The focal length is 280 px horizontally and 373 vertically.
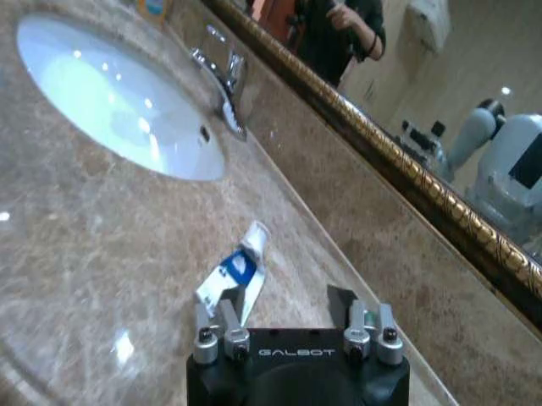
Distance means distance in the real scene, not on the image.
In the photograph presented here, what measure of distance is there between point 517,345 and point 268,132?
536 millimetres

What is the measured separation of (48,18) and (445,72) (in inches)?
111.12

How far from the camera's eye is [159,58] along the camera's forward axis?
2.418 feet

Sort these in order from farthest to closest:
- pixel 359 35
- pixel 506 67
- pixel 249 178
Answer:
pixel 506 67 → pixel 359 35 → pixel 249 178

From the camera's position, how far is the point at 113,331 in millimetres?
192

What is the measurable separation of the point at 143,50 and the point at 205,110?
0.687 ft

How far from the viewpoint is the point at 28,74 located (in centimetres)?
34.1

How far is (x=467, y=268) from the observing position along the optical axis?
398mm

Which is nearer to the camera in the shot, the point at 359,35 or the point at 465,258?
the point at 465,258

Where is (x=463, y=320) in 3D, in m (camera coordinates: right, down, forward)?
(0.274, 0.122, 0.393)

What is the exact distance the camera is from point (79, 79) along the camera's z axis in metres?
0.47

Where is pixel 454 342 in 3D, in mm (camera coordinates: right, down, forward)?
(263, 147, 397)

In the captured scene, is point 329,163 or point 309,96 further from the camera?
point 309,96

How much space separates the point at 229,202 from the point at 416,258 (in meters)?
0.30

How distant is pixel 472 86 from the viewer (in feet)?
7.56

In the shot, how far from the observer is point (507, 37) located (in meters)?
2.19

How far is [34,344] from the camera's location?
0.532 ft

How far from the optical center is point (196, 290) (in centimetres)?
25.8

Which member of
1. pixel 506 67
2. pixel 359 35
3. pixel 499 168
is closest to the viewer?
pixel 499 168

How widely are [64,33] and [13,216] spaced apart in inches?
18.11

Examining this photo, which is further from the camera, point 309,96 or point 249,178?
point 309,96

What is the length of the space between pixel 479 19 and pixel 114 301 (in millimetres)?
3082

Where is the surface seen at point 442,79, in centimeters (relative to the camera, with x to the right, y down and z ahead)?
(151.3, -86.1, 244.3)
